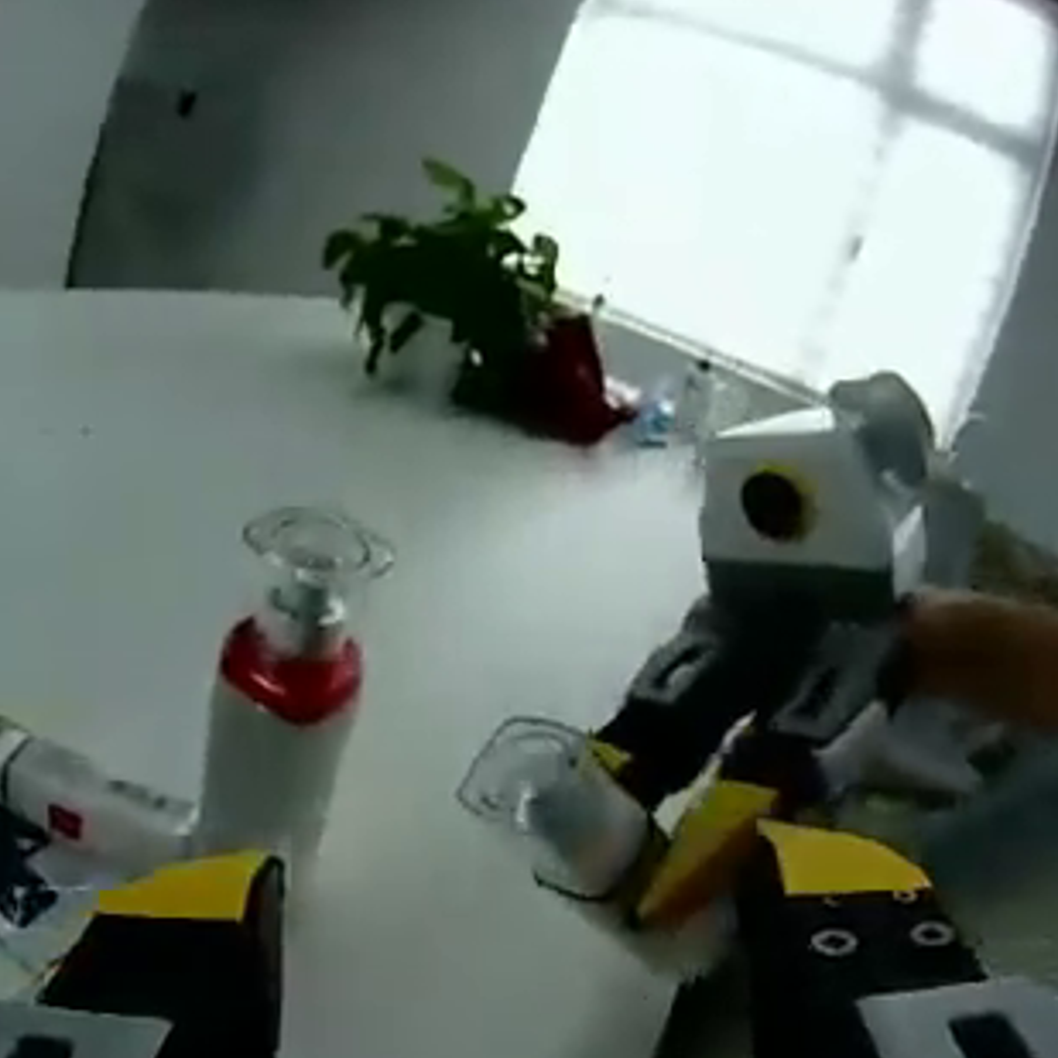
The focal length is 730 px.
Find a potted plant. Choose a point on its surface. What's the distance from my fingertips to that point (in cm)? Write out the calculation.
Where the fingertips would meet: at (483, 786), depth ≈ 12.4 cm
Potted plant: at (457, 268), depth ≈ 101.3 cm
Forward = object depth − fingertip depth = 101.3 − 12.4 = 88.9 cm
Right of the fingertips ≈ -5.6 cm
Down from the fingertips ≈ -39.4 cm
Straight-line distance = √(forward² + right² + down²) = √(88.9² + (-5.6)² + (-39.4)²) = 97.4 cm
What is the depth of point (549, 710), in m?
0.46
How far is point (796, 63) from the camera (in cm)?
203.8
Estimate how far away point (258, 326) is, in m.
1.23
